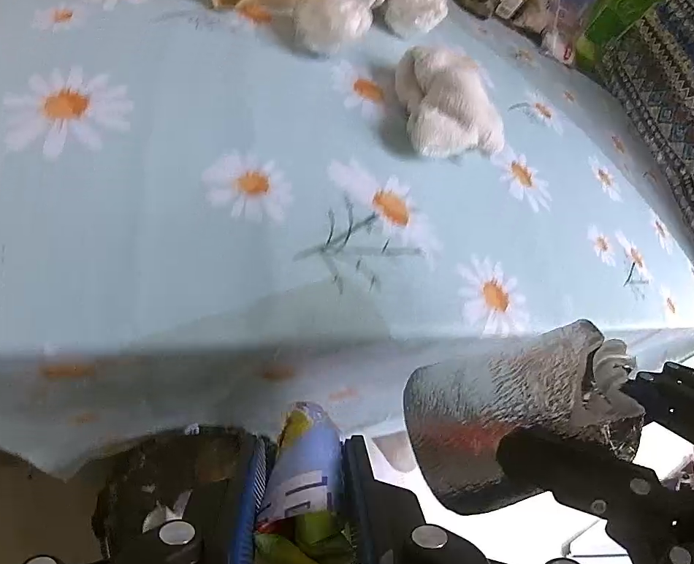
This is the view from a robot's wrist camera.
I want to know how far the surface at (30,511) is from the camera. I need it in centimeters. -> 67.0 cm.
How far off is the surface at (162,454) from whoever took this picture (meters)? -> 0.439 m.
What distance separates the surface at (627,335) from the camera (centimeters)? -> 33.6 cm.
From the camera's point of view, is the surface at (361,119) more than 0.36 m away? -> No.
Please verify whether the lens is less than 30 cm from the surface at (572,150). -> No.
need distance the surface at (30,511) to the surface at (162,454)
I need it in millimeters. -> 574 mm.
